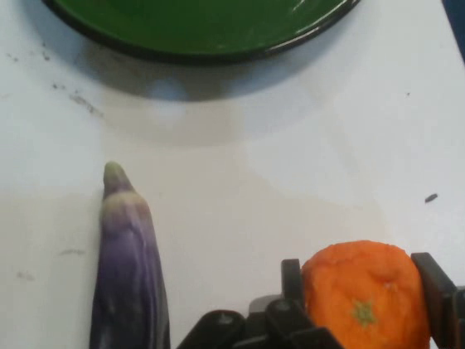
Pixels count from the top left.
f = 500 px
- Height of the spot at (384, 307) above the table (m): 0.095
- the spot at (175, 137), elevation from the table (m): 0.000
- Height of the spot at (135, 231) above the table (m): 0.032
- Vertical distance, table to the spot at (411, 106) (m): 0.000
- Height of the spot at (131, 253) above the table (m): 0.034
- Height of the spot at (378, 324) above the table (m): 0.096
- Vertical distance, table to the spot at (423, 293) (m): 0.089
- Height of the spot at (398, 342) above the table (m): 0.096
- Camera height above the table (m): 0.253
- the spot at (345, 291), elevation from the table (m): 0.091
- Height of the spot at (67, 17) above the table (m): 0.028
